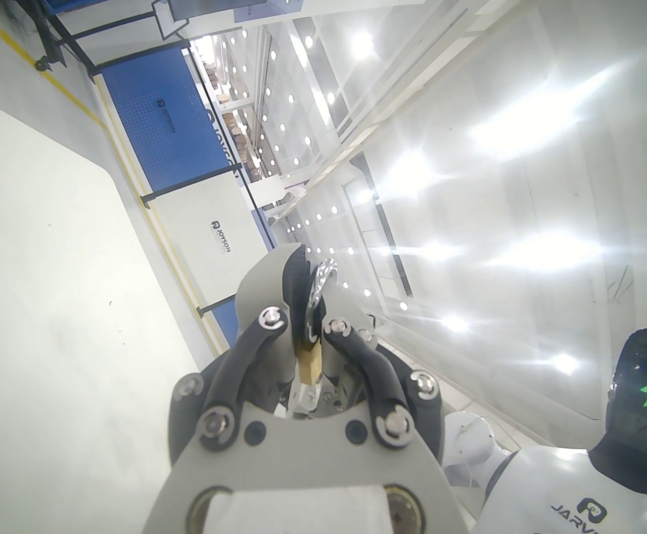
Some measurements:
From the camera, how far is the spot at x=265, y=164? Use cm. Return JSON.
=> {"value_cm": 709.4}
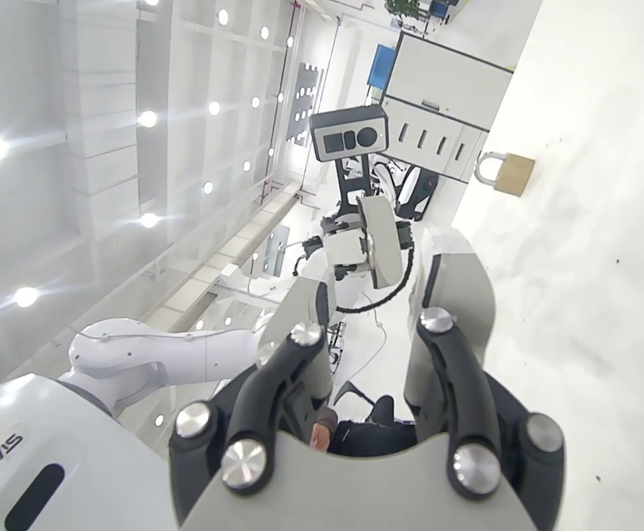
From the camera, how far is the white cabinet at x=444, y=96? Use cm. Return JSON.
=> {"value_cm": 212.4}
